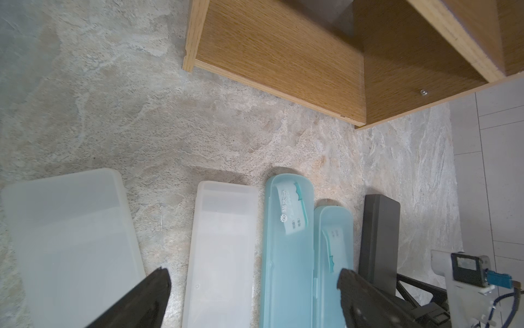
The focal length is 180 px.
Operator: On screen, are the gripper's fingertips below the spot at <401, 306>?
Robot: no
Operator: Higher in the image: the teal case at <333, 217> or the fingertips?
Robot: the teal case at <333, 217>
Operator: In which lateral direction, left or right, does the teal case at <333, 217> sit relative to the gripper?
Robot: right
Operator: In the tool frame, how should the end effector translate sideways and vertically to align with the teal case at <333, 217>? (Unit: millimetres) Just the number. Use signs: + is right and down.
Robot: (121, 99)
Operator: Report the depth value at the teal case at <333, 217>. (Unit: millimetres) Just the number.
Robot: 281
